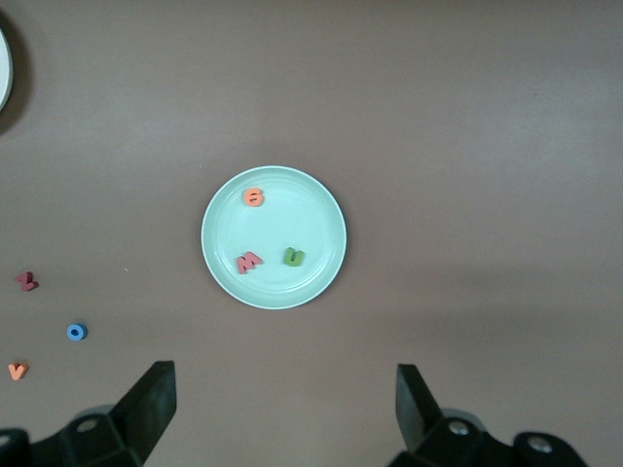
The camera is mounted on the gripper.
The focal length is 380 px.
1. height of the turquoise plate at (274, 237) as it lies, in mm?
22 mm
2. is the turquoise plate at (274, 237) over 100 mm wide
yes
